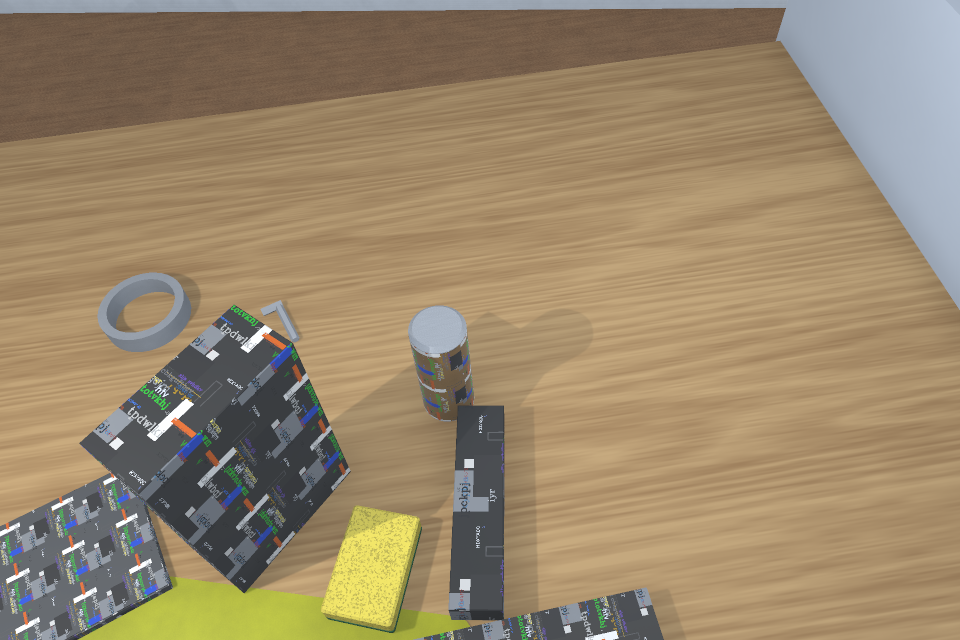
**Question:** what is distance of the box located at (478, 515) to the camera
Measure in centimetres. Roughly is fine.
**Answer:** 66 centimeters

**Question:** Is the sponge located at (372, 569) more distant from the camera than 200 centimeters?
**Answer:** No

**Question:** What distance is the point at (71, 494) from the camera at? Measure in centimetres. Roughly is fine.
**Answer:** 72 centimeters

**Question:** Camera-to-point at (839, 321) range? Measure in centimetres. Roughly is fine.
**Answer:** 81 centimeters

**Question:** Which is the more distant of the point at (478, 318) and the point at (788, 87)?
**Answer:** The point at (788, 87)

